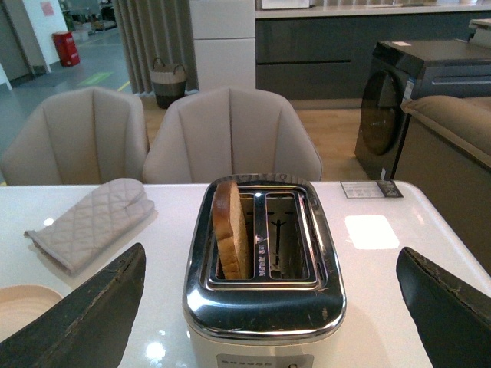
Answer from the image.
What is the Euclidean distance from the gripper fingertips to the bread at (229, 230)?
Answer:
20.7cm.
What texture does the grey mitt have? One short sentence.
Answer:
It has a quilted texture.
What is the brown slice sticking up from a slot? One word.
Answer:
Bread
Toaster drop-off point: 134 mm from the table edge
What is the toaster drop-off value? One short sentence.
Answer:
The toaster drop-off point is 134 mm from the table edge.
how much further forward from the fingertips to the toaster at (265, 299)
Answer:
10.6cm.
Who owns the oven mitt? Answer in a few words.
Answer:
Can't tell from the photo.
